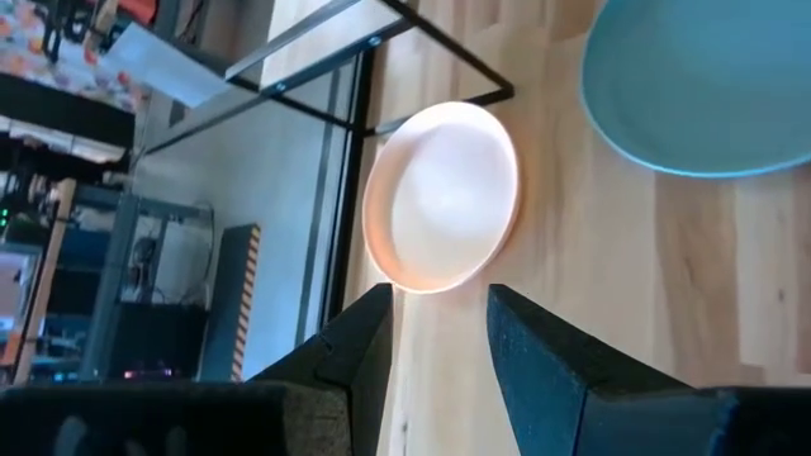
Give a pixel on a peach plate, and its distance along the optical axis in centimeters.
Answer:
(442, 196), 41 cm
